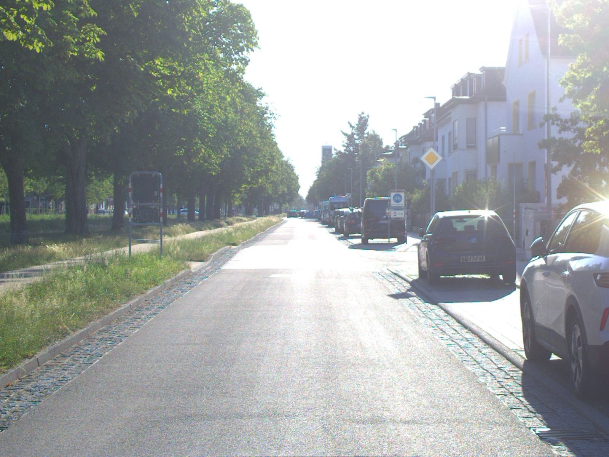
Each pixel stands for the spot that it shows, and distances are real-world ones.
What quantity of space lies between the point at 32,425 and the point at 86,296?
8.62 meters

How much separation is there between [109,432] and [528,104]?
173ft

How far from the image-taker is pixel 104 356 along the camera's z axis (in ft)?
45.8

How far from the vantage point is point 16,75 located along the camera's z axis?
31.8 metres

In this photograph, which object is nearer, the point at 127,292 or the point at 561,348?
the point at 561,348

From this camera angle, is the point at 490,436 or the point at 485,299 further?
the point at 485,299

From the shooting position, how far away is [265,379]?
468 inches

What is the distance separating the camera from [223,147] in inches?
2687

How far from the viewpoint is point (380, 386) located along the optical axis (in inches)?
459

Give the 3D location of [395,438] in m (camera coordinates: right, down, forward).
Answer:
(0.64, 1.45, 9.10)

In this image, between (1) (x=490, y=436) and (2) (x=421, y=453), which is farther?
(1) (x=490, y=436)

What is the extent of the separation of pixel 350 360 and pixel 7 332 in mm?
3520

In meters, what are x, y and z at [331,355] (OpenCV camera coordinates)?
(0.29, 1.35, 13.95)

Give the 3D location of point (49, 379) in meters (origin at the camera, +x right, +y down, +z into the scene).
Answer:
(-2.38, 1.40, 12.21)

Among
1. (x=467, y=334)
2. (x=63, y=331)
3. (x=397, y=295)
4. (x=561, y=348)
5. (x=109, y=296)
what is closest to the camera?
(x=561, y=348)

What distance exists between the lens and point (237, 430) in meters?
9.23

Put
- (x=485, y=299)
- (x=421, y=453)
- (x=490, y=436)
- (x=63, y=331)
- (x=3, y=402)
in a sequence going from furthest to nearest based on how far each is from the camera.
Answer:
(x=485, y=299)
(x=63, y=331)
(x=3, y=402)
(x=490, y=436)
(x=421, y=453)

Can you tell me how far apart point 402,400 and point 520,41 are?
51247mm

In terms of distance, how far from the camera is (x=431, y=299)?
22.6 m

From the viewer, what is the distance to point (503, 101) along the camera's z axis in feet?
233

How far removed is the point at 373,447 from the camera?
28.4ft

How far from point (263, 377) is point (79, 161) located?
38.7m

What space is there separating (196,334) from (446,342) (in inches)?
120
